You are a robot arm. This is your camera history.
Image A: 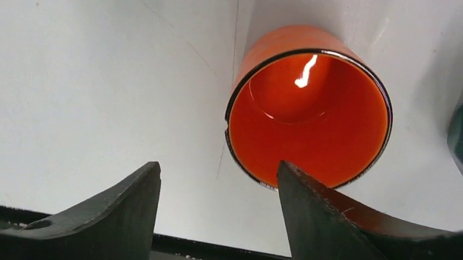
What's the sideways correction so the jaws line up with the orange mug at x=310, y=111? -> 3 inches right
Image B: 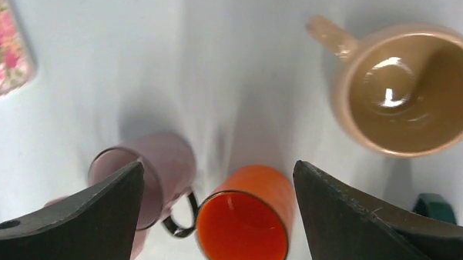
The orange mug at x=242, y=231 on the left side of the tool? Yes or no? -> No
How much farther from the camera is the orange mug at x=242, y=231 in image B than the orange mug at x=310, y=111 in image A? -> 4 inches
